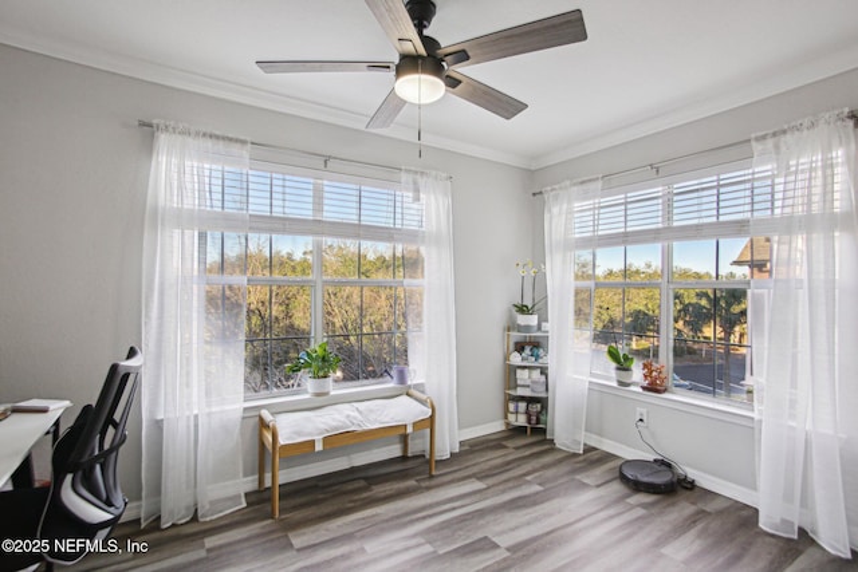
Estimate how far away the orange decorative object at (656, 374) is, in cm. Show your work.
Endpoints: (653, 360), (653, 392)
Physical size ~ 25.0 cm
Size in the image = 392 - 360 = 32 px
Focal length ~ 420 px
Depth = focal length * physical size / size in the image = 420 * 25.0 / 32 = 328.1 cm
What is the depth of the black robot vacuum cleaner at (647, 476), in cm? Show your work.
Endpoints: (618, 474), (677, 478)
Physical size ~ 41.5 cm
Size in the image = sqrt((677 - 618)**2 + (478 - 474)**2) = 59 px
Depth = focal length * physical size / size in the image = 420 * 41.5 / 59 = 295.4 cm
